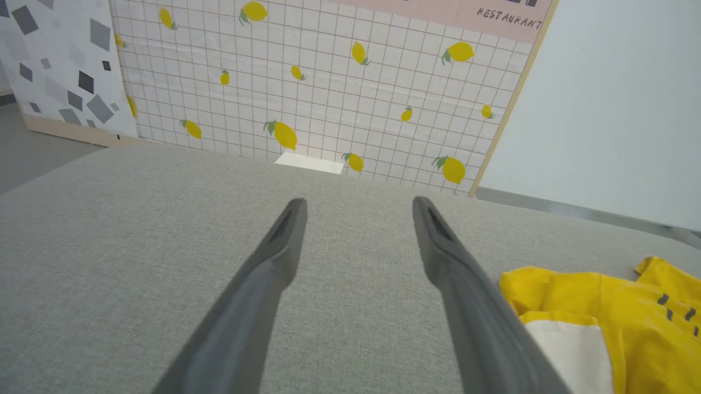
[request] How far does the spot at 208,168 lie from the point of view of this shot (inches)?
[reply] 14.5 in
[request] How far back from the lens is the spot at 592,69 (inches)?
[reply] 33.6 in
[request] The spot at 150,111 from the spot at 170,172, distance (inches)?
[reply] 30.4 in
[request] So how far away from us is the spot at 80,82 in this picture (inches)?
[reply] 34.6 in
